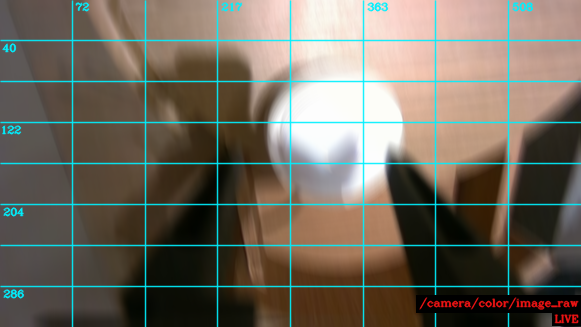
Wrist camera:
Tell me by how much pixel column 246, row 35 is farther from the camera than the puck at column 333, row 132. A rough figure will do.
Approximately 4 centimetres.
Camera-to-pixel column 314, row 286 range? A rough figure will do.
Approximately 34 centimetres.
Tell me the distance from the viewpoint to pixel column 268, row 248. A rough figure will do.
Approximately 36 centimetres.
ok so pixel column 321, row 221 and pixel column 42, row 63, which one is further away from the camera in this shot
Pixel column 42, row 63.
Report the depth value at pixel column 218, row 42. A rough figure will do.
Approximately 19 centimetres.
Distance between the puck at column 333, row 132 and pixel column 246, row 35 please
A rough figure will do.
Approximately 9 centimetres.
